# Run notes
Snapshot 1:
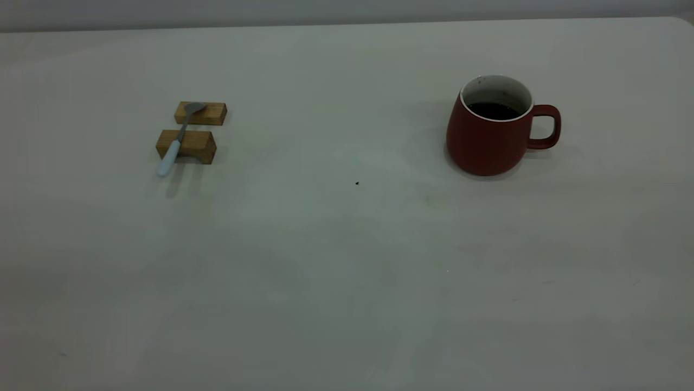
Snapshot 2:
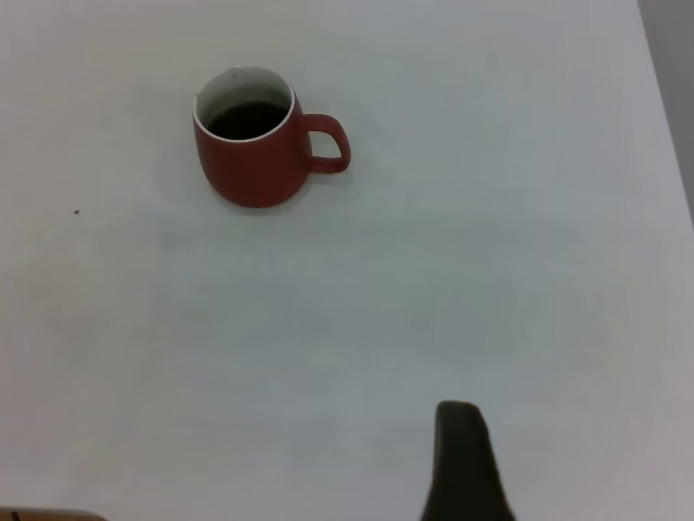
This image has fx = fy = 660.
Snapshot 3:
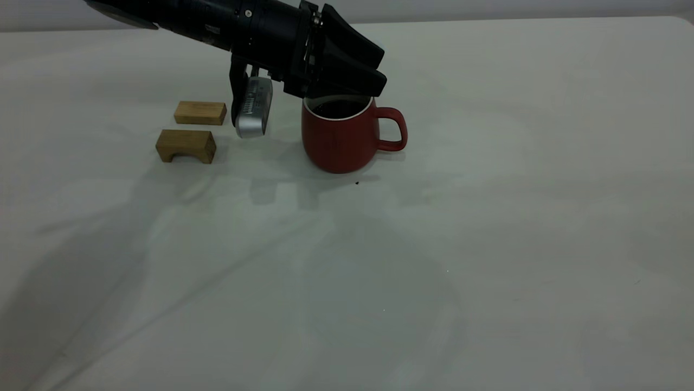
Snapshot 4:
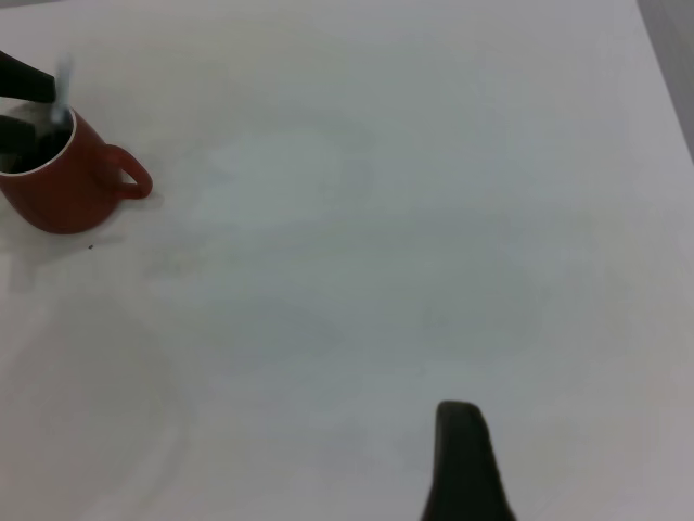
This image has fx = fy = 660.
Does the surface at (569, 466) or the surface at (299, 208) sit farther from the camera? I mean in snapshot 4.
The surface at (299, 208).
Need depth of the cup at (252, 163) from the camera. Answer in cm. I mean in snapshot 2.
52.0 centimetres.
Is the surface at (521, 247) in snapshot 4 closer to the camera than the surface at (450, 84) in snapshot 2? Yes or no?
Yes.
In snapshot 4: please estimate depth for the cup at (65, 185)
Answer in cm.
55.5 centimetres.
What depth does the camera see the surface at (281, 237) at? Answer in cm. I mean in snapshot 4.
57.4 centimetres.
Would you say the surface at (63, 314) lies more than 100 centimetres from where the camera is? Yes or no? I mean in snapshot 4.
No.
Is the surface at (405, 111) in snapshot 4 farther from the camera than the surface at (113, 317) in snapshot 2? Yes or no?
Yes.
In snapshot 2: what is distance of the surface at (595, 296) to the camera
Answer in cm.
52.8 centimetres.
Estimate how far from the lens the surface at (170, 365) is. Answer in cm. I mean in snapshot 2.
50.9 centimetres.
